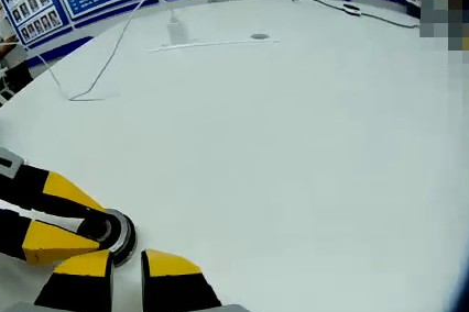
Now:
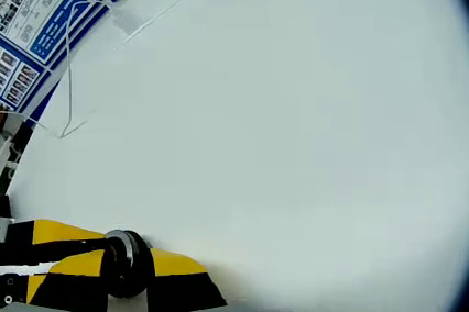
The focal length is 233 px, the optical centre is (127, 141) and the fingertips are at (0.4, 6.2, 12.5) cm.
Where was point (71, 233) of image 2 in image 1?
[79, 196]
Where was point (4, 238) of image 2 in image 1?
[14, 175]
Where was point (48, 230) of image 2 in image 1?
[61, 186]
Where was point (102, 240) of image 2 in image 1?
[102, 213]
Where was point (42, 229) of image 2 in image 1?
[55, 182]
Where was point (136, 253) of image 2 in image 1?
[129, 237]
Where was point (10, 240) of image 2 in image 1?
[18, 178]
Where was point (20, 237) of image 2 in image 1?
[30, 181]
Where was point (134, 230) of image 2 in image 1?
[131, 218]
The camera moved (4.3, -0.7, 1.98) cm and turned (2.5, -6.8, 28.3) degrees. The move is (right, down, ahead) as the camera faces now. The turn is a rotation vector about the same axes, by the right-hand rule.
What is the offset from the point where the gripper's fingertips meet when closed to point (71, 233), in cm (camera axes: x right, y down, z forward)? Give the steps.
In image 1: (79, 196)
Lens distortion: small
Without the rotation = (79, 196) rotated by (-2.5, 6.8, -28.3) degrees = (140, 215)
Disparity in x = 140 - 71 = 69 px
Pixels from centre = 140 - 127 = 13 px
Depth = (focal length * move right - pixels from centre * move ahead) / disparity = (233 * 4.3 - 13 * 1.98) / 69 = (1001.9 - 25.74) / 69 = 976.16 / 69 = 14.1 cm
Right of the camera ≈ -3.7 cm
Down from the camera ≈ 6.0 cm
Offset = (right, down, depth) - fingertips = (-3.7, 6.0, 14.1) - (0.4, 6.2, 12.5) = (-4.1, -0.2, 1.6) cm
If I closed now, would that point be between the fingertips? no
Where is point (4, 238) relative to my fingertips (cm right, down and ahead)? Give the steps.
In image 1: (14, 175)
Lens distortion: too large to triangulate
Depth ≈ 13.2 cm
Right of the camera ≈ -8.3 cm
Down from the camera ≈ 6.6 cm
Offset = (right, down, depth) - fingertips = (-8.3, 6.6, 13.2) - (0.4, 6.2, 12.5) = (-8.7, 0.4, 0.7) cm
If I closed now, would that point be between the fingertips? no
